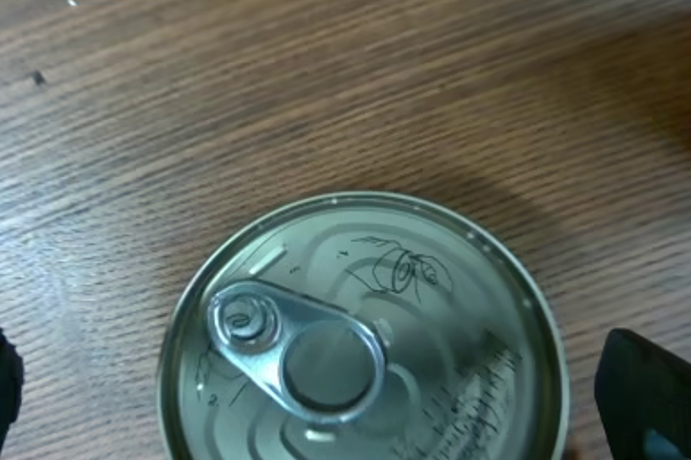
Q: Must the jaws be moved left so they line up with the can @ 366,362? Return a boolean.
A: false
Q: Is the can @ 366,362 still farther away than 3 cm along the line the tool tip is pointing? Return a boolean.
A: false
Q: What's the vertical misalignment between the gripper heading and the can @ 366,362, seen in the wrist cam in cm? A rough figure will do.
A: 1 down
